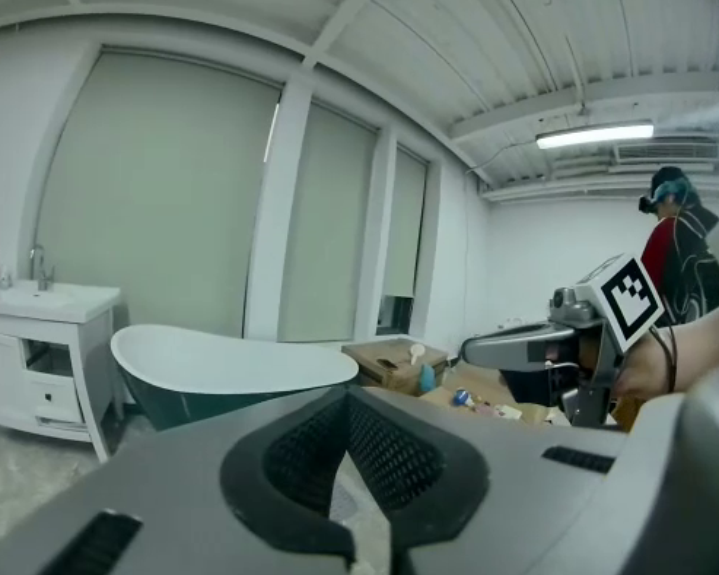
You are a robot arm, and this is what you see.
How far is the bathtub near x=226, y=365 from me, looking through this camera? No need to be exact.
Roughly 4 feet.
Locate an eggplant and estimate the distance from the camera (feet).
Not visible.
